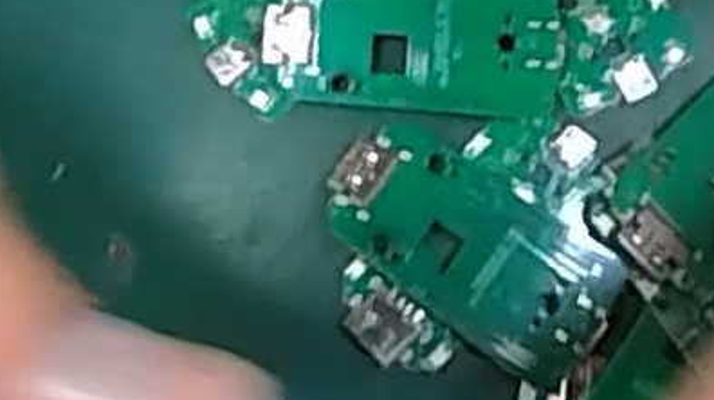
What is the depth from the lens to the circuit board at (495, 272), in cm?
25.5
